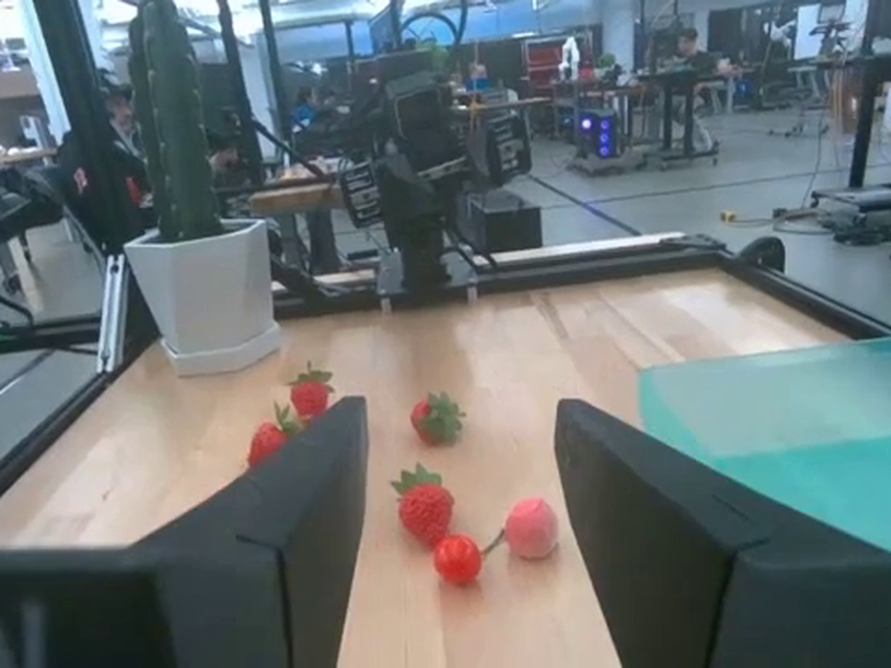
For the pink fruit at pixel x=531, y=522 to line up with the gripper, a person would need to move it in this view to the left.
The small red strawberry at pixel x=437, y=416 is offset from the pink fruit at pixel x=531, y=522, in the camera's directions, by 47 mm left, 42 mm up and 118 mm forward.
The vertical direction in the image that takes the gripper away from the small red round fruit at pixel x=457, y=553 is up.
